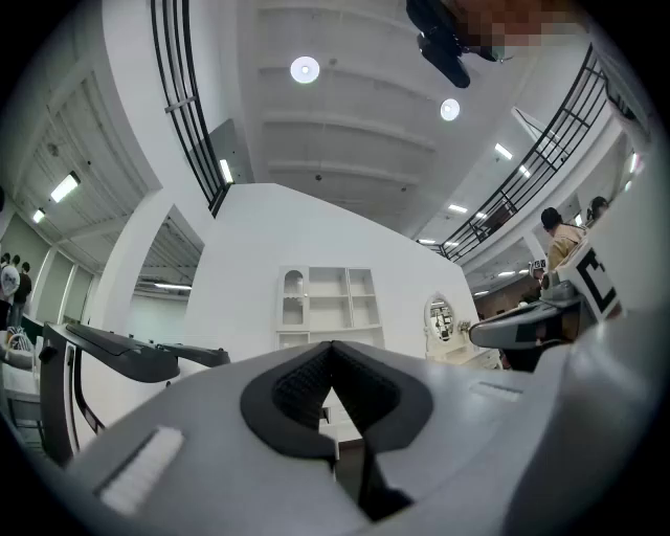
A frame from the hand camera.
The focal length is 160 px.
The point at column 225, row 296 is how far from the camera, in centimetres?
155.1 centimetres
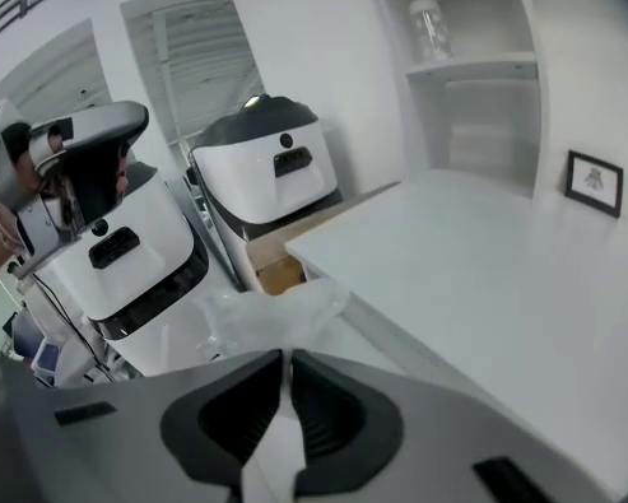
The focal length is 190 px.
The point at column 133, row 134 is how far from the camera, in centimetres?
11.2 centimetres
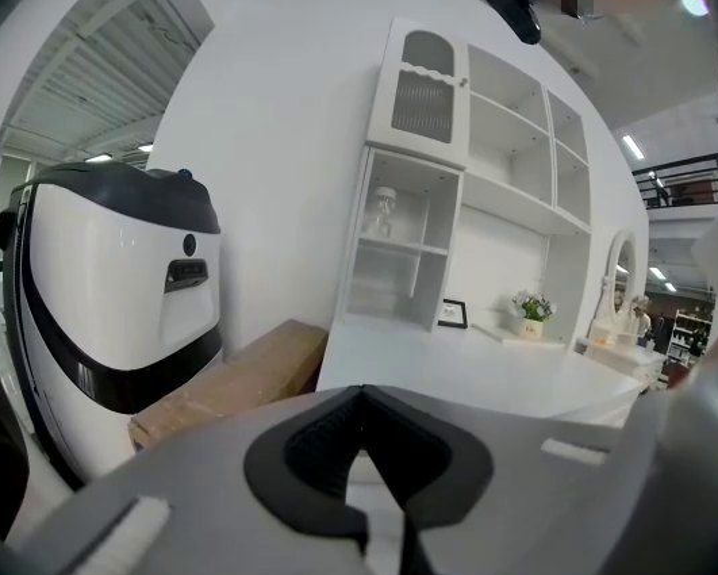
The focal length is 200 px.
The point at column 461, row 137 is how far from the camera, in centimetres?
48.3 centimetres
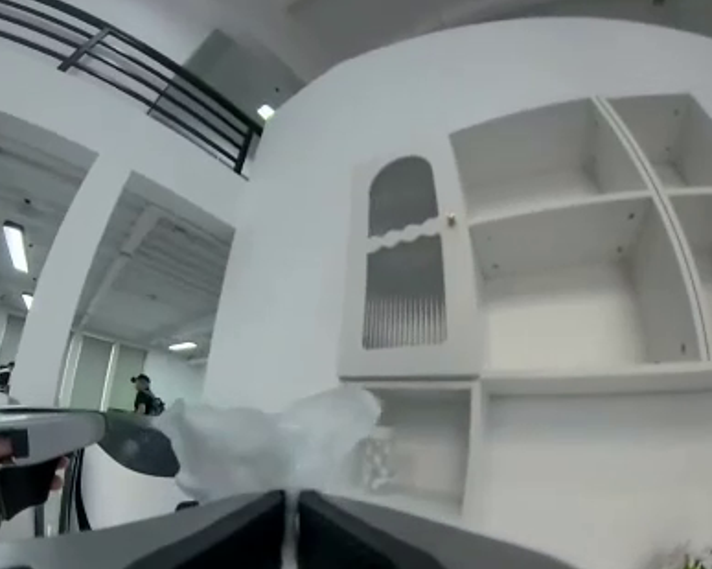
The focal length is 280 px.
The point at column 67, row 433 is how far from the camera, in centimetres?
10.6 centimetres
